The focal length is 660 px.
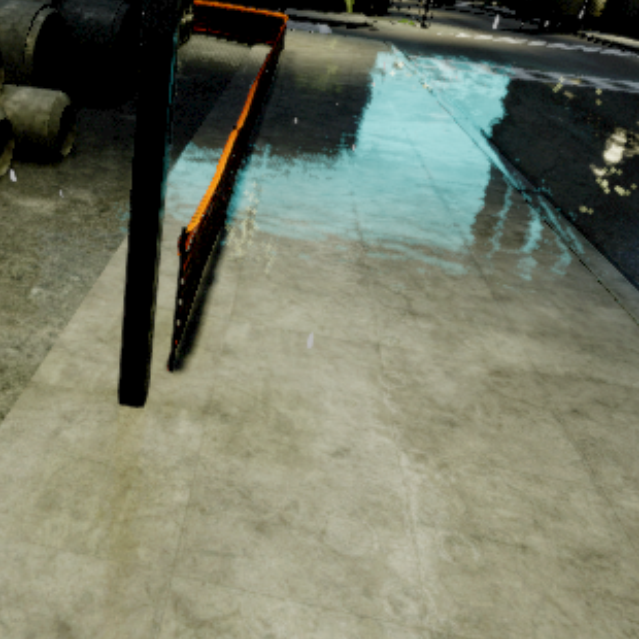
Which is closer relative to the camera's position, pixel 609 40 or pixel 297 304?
pixel 297 304

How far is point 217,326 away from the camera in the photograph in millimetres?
5483

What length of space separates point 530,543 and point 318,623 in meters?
1.41

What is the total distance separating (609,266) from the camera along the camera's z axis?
8.12m

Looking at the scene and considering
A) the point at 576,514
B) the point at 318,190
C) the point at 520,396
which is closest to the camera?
the point at 576,514

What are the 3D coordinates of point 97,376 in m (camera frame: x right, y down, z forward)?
(-1.58, 0.40, 4.61)

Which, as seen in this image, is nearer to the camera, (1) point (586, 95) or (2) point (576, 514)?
(2) point (576, 514)

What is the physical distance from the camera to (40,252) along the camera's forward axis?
6297mm

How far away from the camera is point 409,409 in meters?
5.06

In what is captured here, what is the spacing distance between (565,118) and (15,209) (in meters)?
15.1

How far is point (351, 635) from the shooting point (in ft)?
11.3

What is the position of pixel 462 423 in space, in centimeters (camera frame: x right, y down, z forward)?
(94, 67, 504)

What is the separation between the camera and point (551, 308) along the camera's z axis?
6958 millimetres

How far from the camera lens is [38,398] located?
427 cm

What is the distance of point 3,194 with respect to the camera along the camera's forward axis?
7361mm

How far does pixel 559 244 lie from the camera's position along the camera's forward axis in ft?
28.2

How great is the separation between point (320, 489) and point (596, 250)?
5731 millimetres

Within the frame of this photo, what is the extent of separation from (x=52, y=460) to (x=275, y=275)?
3.14 meters

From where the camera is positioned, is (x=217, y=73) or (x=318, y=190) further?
(x=217, y=73)

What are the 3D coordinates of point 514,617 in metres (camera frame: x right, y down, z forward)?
(0.89, 1.40, 3.76)

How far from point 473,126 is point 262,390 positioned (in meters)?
10.7

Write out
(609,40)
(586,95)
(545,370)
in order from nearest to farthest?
(545,370), (586,95), (609,40)

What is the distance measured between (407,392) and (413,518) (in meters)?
1.22
